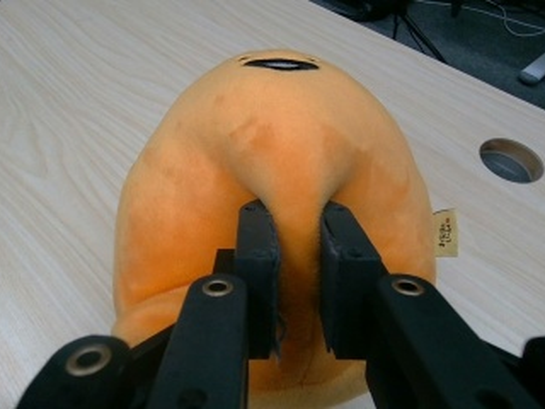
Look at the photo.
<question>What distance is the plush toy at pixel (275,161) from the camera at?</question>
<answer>9.3 centimetres</answer>
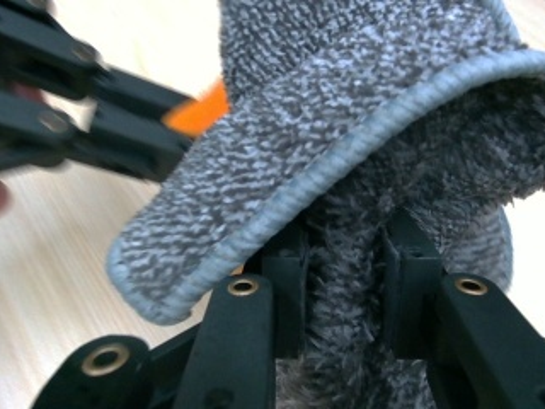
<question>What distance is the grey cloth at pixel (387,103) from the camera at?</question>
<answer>6.8 centimetres</answer>
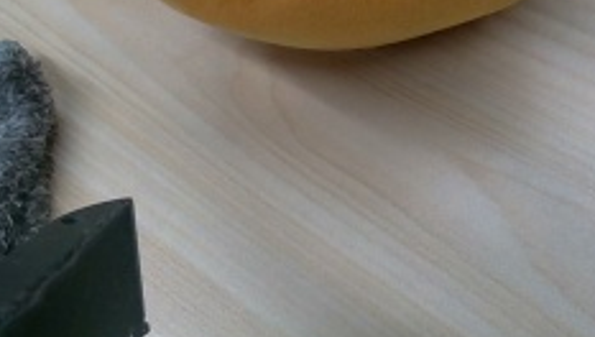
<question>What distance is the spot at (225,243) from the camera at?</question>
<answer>16.7 centimetres</answer>
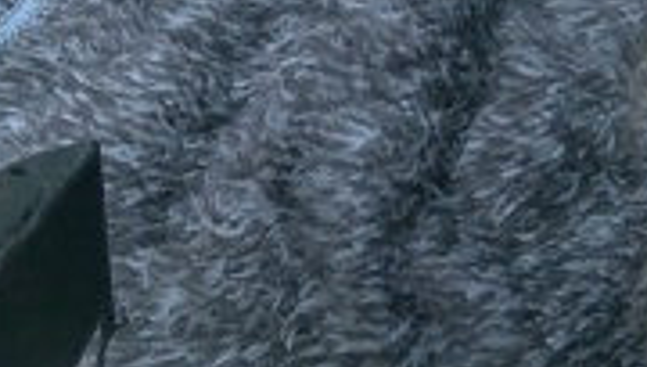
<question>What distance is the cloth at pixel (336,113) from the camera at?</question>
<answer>12.6 centimetres</answer>
